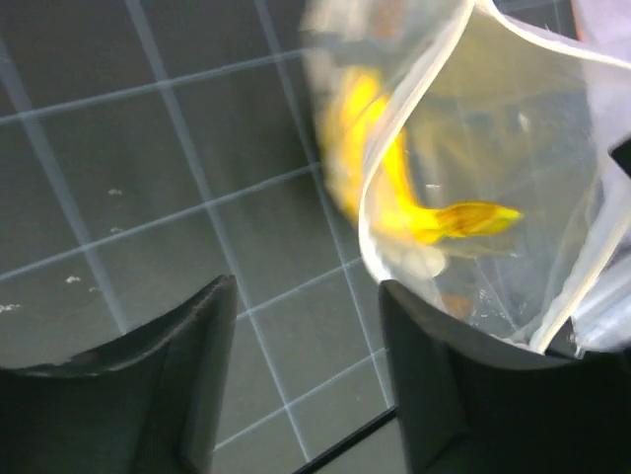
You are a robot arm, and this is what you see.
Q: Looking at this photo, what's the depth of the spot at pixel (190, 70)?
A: 334 mm from the camera.
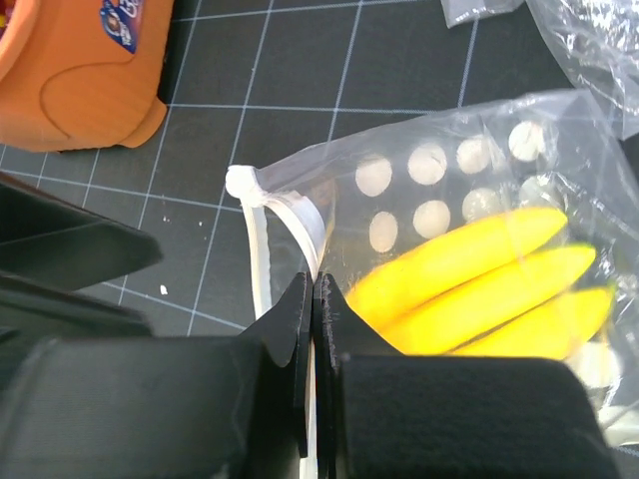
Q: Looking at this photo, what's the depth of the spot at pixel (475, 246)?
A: 254 mm from the camera.
